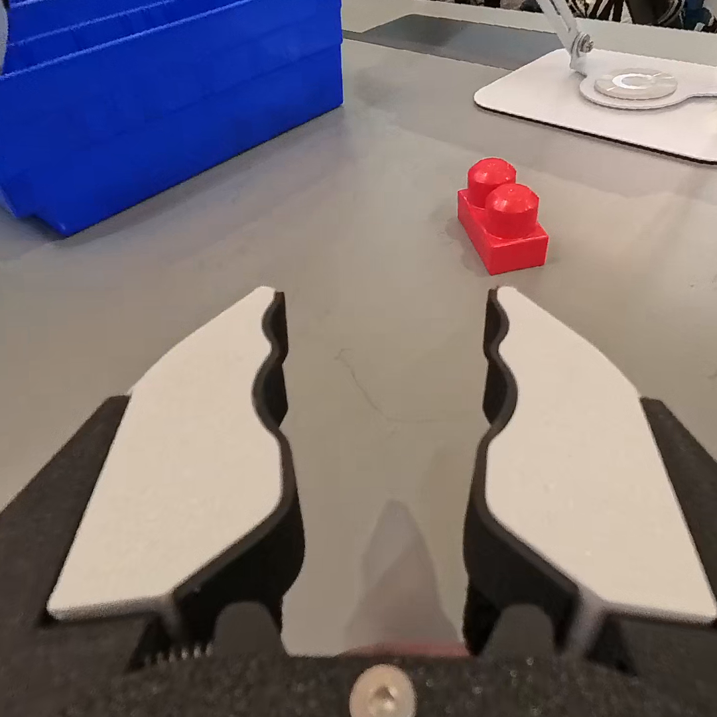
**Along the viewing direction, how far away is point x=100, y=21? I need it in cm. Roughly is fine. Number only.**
48

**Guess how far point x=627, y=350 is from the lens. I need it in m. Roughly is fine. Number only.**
0.23

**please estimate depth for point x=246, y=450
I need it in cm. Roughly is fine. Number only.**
8

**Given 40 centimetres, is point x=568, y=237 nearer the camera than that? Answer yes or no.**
yes

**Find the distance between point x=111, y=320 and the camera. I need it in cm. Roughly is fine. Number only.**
30

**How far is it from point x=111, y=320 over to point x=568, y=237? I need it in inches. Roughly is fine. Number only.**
10

